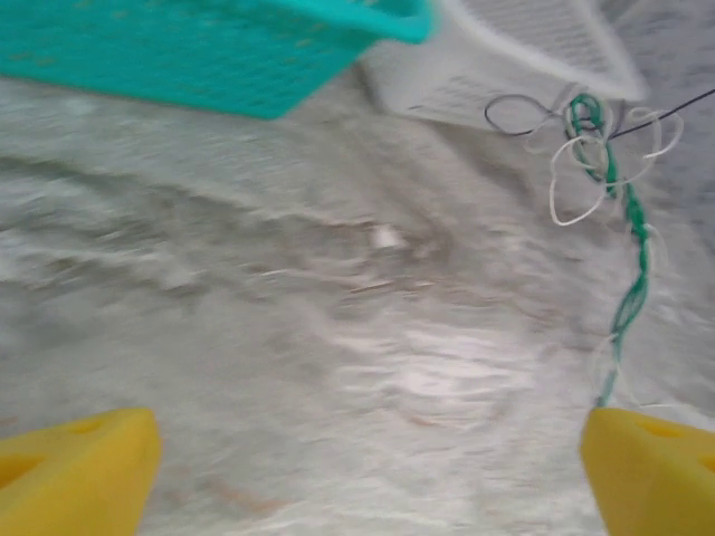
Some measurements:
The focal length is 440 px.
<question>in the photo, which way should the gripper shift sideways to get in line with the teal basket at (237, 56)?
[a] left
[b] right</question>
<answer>a</answer>
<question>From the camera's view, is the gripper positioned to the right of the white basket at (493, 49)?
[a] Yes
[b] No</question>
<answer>b</answer>
